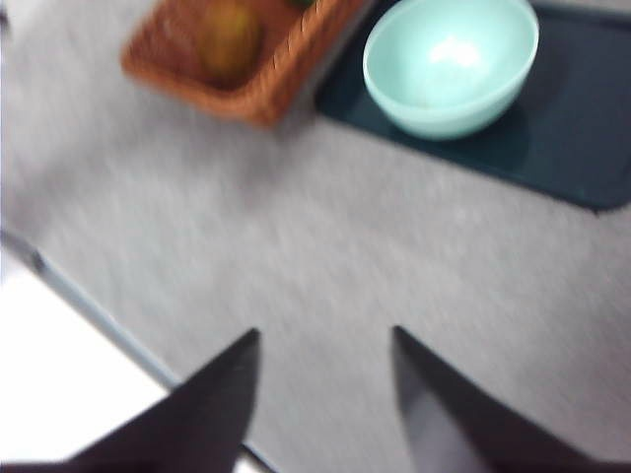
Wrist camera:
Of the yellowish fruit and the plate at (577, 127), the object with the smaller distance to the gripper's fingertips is the plate.
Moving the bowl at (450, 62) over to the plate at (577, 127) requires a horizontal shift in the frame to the right.
